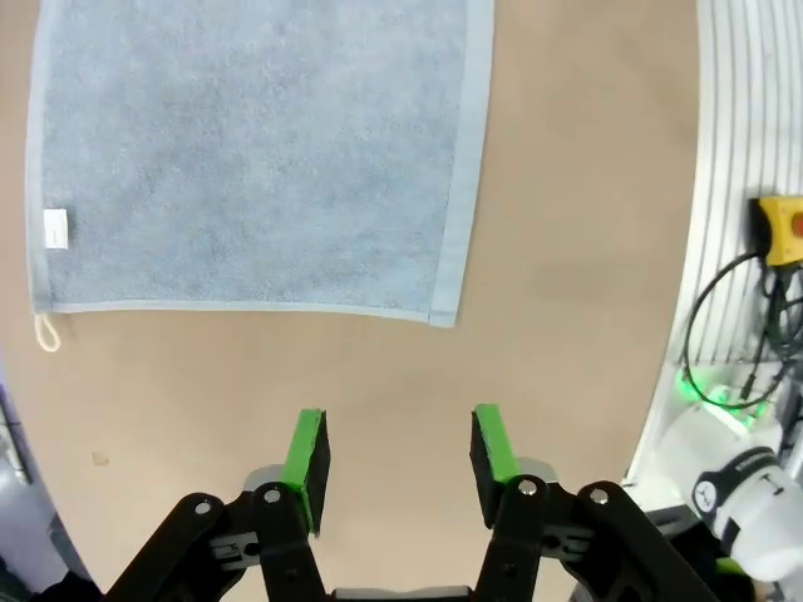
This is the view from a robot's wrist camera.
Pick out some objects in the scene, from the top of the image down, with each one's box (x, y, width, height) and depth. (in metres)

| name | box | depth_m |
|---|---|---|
| light blue towel | [26, 0, 467, 326] | 0.273 |
| yellow emergency stop box | [753, 196, 50, 70] | 0.387 |

